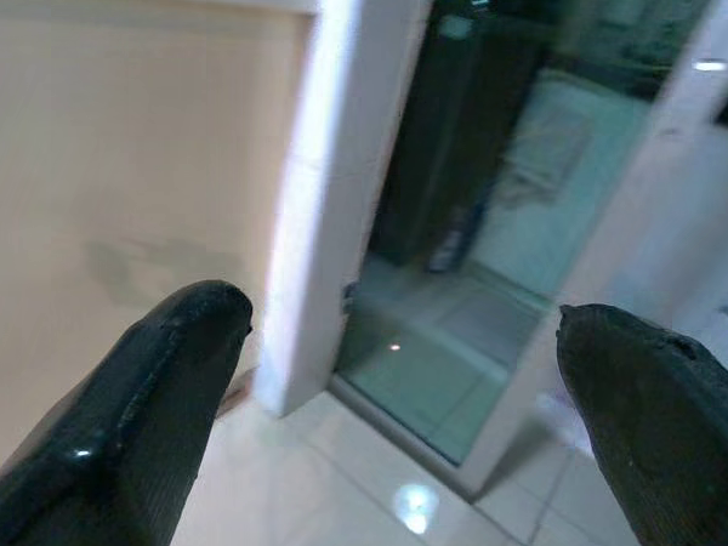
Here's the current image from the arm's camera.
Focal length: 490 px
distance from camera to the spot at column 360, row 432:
104.2 cm
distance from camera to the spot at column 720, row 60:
54.7 cm
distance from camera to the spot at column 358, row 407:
108.9 cm
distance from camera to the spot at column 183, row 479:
7.3 cm
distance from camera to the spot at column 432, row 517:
93.1 cm
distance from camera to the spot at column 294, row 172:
75.4 cm
